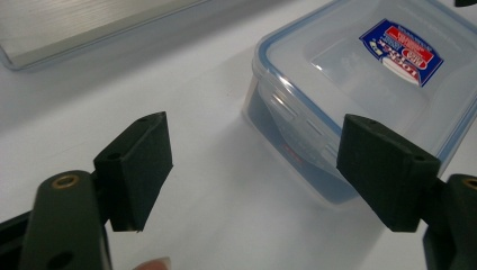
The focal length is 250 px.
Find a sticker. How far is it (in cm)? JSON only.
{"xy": [404, 53], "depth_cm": 16.9}
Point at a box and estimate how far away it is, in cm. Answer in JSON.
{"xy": [372, 59], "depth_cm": 16.1}
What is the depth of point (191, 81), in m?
0.21
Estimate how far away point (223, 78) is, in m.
0.22
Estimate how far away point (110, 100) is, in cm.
18.5
